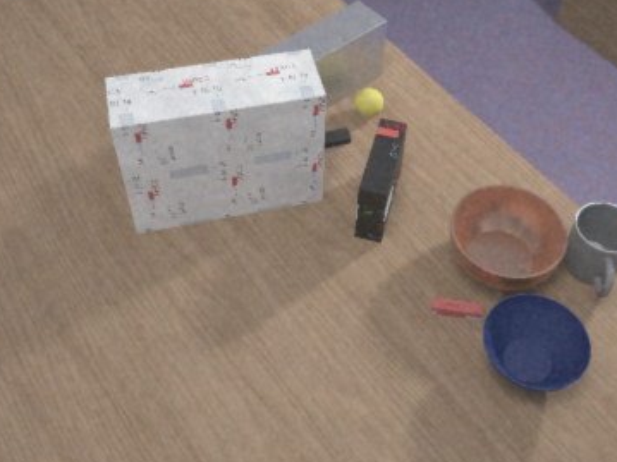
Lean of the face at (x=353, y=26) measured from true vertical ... 89°
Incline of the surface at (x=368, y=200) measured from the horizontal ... 89°
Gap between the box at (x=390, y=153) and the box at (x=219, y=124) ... 5.6 cm
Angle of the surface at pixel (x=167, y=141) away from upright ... 0°
